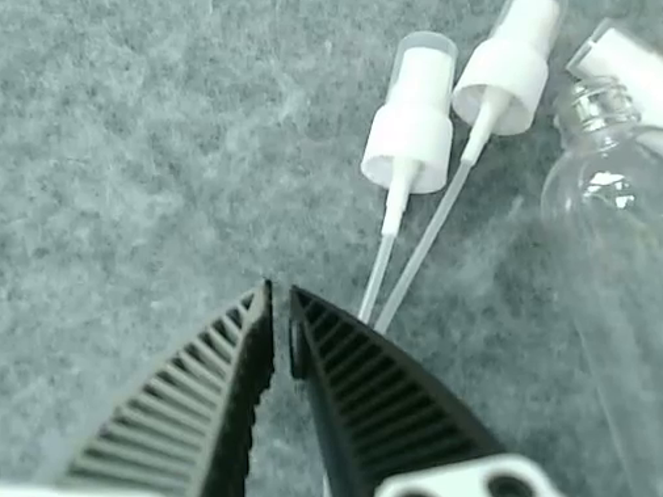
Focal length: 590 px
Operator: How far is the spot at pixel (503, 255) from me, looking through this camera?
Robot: The camera is 6.0 in from the spot at pixel (503, 255).
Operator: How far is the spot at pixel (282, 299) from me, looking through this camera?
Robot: The camera is 5.9 in from the spot at pixel (282, 299).
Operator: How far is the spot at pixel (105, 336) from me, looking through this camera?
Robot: The camera is 5.9 in from the spot at pixel (105, 336).
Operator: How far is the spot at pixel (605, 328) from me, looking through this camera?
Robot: The camera is 5.7 in from the spot at pixel (605, 328).
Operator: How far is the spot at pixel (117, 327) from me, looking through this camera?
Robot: The camera is 5.9 in from the spot at pixel (117, 327).
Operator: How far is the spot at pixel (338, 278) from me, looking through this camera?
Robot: The camera is 5.9 in from the spot at pixel (338, 278).
